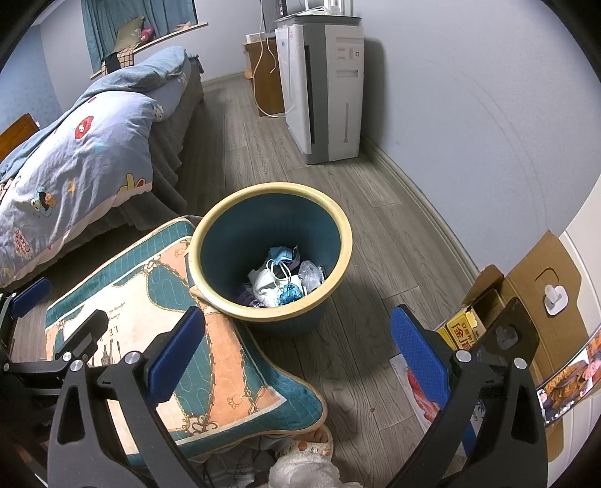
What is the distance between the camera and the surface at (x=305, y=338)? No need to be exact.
20 inches or so.
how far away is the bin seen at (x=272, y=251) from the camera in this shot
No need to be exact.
Approximately 21 inches.
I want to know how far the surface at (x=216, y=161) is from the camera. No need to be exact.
39 inches, roughly.
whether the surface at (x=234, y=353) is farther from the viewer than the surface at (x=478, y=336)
yes
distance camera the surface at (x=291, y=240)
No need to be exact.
Roughly 20 inches from the viewpoint.
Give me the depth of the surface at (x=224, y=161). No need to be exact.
I'd say 39 inches.
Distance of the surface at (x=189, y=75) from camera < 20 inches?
no
